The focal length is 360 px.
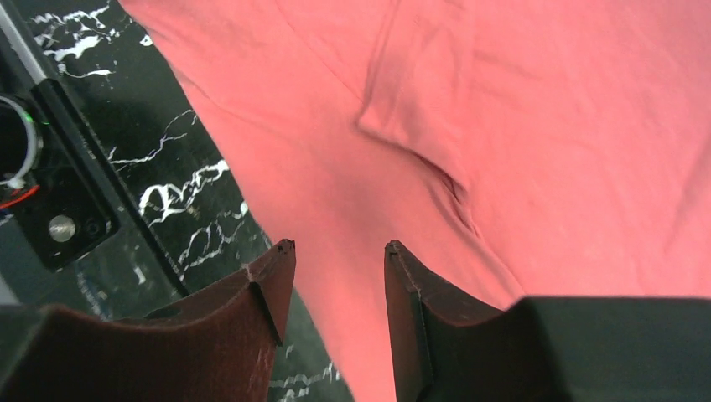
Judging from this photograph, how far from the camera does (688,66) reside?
21.5 cm

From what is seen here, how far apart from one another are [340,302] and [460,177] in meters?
0.118

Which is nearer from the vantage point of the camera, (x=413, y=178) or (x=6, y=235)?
(x=413, y=178)

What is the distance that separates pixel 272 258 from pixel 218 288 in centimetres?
2.8

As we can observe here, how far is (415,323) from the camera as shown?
74mm

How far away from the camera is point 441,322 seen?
0.060m

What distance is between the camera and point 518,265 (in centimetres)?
23.7

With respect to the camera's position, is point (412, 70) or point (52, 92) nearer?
point (412, 70)

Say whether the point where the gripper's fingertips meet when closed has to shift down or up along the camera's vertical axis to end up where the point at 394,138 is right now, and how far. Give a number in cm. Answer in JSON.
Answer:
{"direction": "up", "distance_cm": 6.0}

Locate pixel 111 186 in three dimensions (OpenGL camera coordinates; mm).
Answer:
(-185, 14, -272)

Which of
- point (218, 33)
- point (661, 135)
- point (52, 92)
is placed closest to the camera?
point (661, 135)

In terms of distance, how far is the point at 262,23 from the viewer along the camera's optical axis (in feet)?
0.807

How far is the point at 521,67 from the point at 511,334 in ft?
0.757

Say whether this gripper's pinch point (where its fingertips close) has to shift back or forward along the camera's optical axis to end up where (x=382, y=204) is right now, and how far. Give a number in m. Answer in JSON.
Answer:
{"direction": "forward", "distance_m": 0.096}

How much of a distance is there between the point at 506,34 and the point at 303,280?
8.24 inches

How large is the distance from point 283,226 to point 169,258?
94 millimetres

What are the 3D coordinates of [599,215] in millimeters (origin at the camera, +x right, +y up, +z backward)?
(154, -7, -228)

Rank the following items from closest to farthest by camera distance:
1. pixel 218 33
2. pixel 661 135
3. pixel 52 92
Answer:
pixel 661 135 → pixel 218 33 → pixel 52 92

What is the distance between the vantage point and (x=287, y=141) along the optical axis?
250mm

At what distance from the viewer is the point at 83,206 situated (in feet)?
0.892

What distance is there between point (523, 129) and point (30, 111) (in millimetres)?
349

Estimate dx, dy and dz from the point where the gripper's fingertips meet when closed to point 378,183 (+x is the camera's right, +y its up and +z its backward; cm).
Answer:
(2.3, 3.2, -9.5)

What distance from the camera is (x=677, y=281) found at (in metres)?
0.225

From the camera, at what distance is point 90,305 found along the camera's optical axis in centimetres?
28.3

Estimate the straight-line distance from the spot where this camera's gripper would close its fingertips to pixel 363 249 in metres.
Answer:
0.102

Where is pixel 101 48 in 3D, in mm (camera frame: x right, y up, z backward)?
(-187, 115, -264)

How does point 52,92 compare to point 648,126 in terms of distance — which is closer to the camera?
point 648,126
